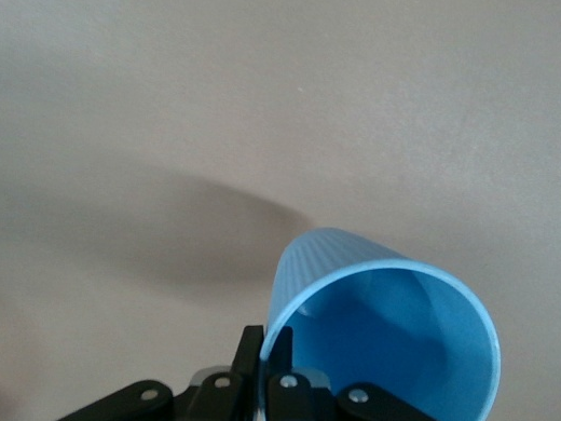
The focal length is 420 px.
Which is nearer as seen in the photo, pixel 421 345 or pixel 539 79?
pixel 421 345

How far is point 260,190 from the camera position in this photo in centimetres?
26.7

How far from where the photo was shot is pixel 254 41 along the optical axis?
0.247 m

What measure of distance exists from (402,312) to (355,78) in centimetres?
14.4

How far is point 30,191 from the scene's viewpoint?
0.255 metres

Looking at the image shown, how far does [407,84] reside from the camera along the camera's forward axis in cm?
26.0

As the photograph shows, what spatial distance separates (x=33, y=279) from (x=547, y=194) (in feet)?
1.142

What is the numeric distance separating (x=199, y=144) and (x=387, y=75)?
12.5 centimetres

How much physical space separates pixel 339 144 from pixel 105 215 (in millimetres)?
153

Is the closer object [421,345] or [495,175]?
[421,345]

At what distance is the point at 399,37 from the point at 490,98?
0.073 m

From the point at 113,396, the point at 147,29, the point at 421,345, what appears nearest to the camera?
the point at 113,396

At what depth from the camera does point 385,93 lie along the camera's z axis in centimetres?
26.0

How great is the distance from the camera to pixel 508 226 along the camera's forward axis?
289 millimetres

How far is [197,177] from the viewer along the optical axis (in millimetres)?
262

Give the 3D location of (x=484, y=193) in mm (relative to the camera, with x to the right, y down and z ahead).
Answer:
(140, -11, 282)

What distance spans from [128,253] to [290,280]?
152 millimetres

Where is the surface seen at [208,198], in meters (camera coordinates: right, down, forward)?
(-0.045, -0.008, 0.265)

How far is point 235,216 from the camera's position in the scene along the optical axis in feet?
0.885

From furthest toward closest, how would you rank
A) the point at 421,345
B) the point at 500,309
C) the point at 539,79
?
the point at 500,309
the point at 539,79
the point at 421,345

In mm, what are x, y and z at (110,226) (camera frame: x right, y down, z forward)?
(-106, 10, 264)

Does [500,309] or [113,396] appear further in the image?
[500,309]

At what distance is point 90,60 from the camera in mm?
241
